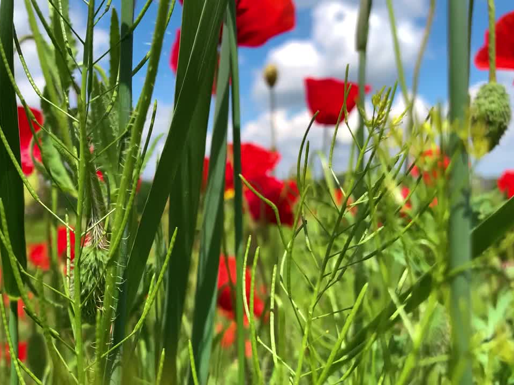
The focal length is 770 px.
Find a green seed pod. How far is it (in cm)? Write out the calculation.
Pixel: (92, 280)
Edge pixels: (90, 323), (95, 245)
Size in pixels = sqrt((95 - 90)**2 + (323 - 245)**2) = 78 px
Actual size ~ 2.2 cm
Distance = focal length * actual size / size in pixels = 770 * 2.2 / 78 = 21.7 cm
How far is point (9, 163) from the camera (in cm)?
22.4
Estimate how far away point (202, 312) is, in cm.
26.5
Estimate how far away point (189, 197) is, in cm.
26.0
